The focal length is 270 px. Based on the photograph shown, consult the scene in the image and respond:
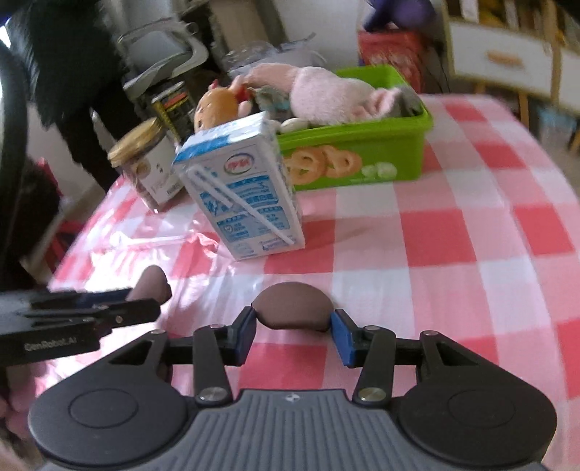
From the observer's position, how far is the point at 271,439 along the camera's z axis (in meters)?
0.042

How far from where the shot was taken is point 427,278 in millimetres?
167

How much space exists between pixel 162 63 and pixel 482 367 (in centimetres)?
124.0

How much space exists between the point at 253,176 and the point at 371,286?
4.18 inches

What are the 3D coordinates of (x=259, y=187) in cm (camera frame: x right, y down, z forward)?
(-2.2, -4.2, 17.2)

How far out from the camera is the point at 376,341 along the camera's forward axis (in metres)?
0.085

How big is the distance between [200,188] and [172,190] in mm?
181

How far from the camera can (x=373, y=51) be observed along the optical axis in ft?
2.444

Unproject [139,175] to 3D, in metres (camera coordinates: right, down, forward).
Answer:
(-0.188, -0.094, 0.286)

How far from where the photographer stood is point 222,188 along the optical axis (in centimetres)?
17.0

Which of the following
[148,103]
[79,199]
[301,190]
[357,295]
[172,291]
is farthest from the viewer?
[79,199]

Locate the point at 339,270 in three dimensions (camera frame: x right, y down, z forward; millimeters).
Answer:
(34, 14, 193)

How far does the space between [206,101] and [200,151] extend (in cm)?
11.8

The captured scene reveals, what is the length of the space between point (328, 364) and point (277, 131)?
0.183 metres

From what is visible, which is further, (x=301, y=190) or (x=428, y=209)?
(x=301, y=190)

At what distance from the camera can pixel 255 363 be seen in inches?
6.52

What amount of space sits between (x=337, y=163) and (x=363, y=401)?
0.211m

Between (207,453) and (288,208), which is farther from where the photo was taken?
(288,208)

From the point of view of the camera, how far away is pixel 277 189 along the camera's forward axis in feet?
0.570

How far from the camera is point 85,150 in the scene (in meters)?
0.663

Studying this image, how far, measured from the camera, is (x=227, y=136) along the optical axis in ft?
0.505

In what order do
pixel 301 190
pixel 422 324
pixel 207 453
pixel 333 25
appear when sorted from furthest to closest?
1. pixel 333 25
2. pixel 301 190
3. pixel 422 324
4. pixel 207 453

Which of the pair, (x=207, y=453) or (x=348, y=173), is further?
(x=348, y=173)
